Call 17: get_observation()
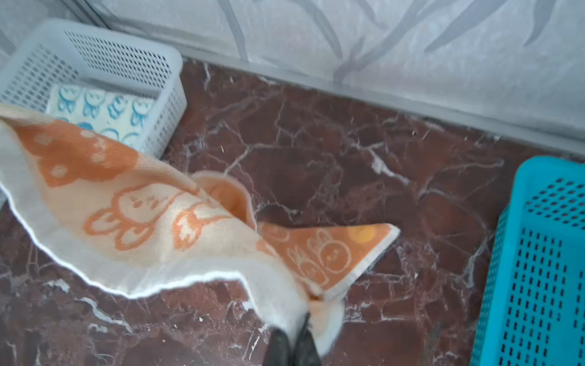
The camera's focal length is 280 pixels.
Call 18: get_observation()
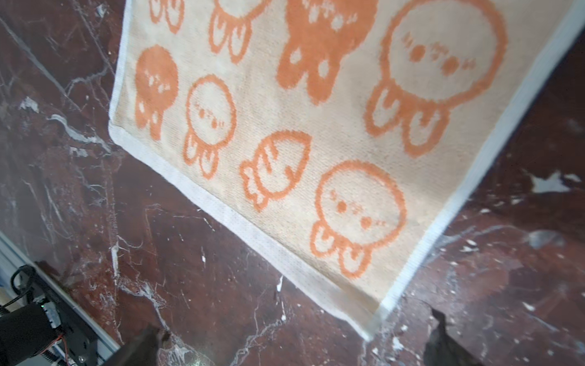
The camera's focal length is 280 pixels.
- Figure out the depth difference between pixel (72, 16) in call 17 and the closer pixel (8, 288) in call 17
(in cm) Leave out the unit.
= 12.7
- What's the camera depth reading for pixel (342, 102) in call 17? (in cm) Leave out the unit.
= 51.2
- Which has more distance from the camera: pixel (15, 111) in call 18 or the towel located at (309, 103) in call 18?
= pixel (15, 111) in call 18
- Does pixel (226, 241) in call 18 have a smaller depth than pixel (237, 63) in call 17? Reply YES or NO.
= YES
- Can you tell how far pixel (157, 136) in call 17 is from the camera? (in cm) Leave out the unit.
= 47.7
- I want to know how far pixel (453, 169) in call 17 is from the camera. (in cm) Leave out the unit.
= 44.9
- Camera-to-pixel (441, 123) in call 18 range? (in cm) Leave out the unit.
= 13.4
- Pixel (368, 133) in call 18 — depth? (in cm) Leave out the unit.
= 15.1
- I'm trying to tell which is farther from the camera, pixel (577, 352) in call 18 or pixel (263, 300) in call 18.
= pixel (263, 300) in call 18
